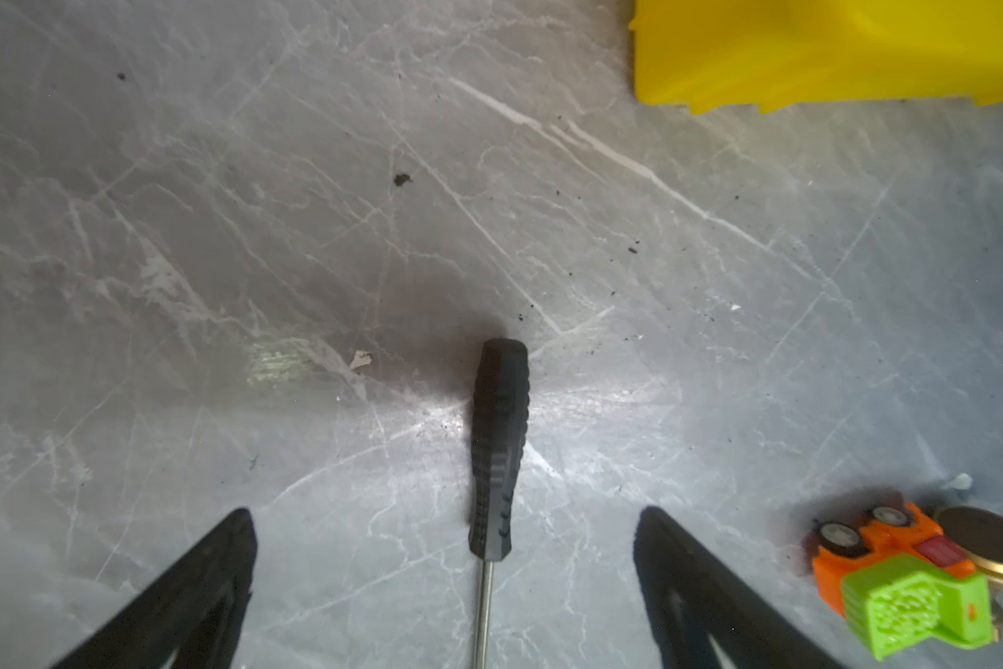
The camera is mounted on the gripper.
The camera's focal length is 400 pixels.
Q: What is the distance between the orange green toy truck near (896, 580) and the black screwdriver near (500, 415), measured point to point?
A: I'd say 0.151 meters.
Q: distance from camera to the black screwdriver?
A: It's about 0.128 meters away.
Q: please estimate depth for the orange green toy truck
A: The depth is 0.140 meters.
